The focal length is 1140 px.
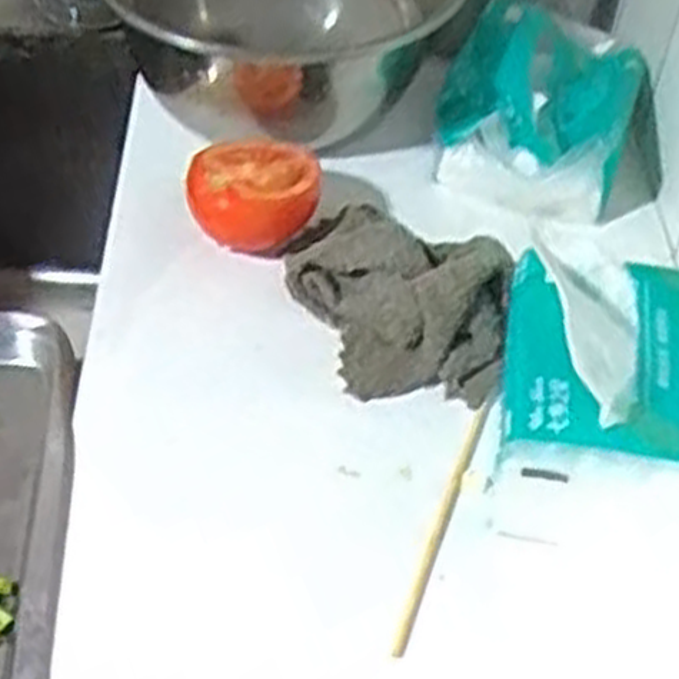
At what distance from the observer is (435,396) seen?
528mm

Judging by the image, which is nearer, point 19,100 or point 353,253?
point 353,253

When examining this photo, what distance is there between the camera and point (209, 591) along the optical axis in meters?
0.49

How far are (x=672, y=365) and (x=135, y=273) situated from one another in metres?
0.26

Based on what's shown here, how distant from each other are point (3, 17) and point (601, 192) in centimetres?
44.5

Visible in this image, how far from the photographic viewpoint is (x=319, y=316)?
55.7cm

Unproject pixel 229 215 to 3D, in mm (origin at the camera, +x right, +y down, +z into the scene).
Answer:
(-54, -61, 562)

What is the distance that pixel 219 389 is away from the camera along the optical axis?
52.3 cm

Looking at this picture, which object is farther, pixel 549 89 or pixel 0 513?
pixel 549 89

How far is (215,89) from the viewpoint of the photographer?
61.7 centimetres

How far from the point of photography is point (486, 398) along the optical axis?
1.713 feet

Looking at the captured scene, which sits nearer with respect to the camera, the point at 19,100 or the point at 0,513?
the point at 0,513

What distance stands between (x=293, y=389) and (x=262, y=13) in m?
0.28

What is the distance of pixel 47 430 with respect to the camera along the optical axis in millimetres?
513

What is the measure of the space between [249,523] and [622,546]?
0.16 metres

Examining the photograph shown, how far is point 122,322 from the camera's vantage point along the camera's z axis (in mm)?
550

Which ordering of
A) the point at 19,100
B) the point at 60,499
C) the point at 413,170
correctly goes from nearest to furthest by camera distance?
the point at 60,499 < the point at 413,170 < the point at 19,100

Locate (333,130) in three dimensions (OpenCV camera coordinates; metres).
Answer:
(-0.003, -0.117, 0.649)

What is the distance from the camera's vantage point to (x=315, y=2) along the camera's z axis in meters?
0.69

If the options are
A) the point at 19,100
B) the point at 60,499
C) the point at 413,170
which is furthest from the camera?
the point at 19,100

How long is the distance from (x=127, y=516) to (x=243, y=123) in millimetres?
242

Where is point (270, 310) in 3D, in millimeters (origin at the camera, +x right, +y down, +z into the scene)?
(-33, -14, 551)

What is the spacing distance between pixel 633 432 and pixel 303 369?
0.16 metres
